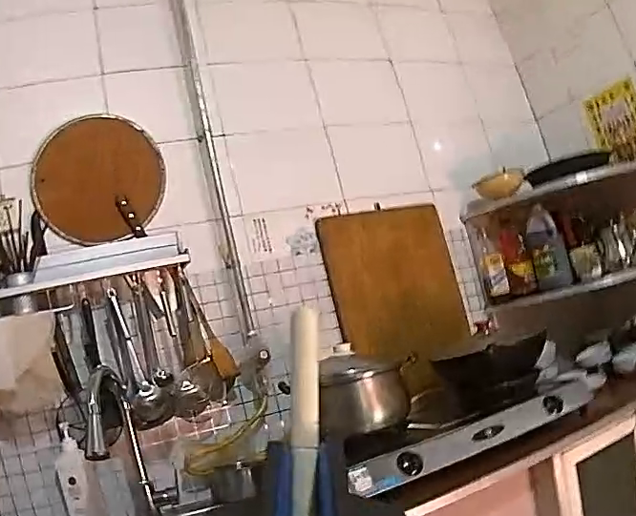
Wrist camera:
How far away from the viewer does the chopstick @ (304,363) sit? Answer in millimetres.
roughly 137 millimetres
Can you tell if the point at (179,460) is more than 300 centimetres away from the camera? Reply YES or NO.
NO
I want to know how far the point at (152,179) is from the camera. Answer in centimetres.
roughly 155.5 centimetres
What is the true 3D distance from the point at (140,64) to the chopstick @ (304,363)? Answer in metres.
roughly 1.705 metres
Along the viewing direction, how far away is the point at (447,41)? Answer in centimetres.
roughly 214.7 centimetres
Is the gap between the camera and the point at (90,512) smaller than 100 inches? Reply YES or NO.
YES
